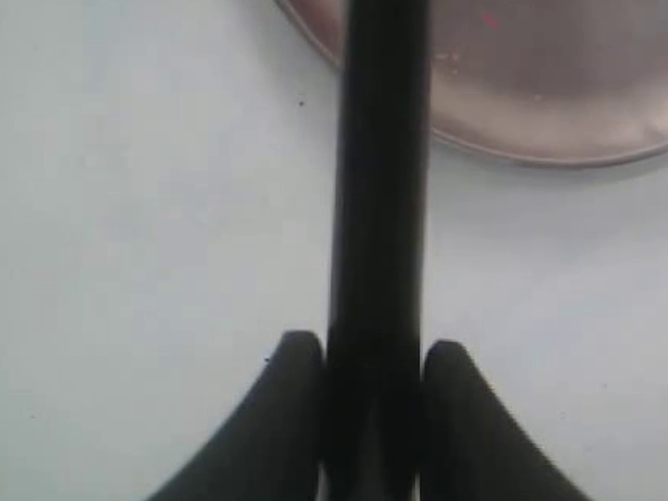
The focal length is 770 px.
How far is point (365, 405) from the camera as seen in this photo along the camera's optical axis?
11.2 centimetres

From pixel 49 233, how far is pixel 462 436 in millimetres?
216

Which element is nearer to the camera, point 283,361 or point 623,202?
point 283,361

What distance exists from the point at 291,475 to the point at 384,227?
4.5 centimetres

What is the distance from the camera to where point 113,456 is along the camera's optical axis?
0.278 m

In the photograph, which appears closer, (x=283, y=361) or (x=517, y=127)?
(x=283, y=361)

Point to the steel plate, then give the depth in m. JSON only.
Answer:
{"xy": [603, 83], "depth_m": 0.291}

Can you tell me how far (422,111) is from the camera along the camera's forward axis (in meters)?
0.123

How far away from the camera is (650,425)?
31.0 cm

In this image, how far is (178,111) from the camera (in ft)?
0.898

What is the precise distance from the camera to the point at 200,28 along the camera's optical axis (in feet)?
0.896

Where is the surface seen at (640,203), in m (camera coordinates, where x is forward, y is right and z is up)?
(0.305, 0.124, 0.019)

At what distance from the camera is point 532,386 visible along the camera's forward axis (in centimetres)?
30.2

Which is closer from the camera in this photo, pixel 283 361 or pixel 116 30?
pixel 283 361

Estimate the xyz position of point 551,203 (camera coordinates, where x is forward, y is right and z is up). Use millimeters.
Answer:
(299, 86, 19)

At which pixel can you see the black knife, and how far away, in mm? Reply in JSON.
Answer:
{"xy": [381, 127], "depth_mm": 119}

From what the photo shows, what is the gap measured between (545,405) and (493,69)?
0.133 metres

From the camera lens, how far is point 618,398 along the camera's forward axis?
0.308m

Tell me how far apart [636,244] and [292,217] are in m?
0.139
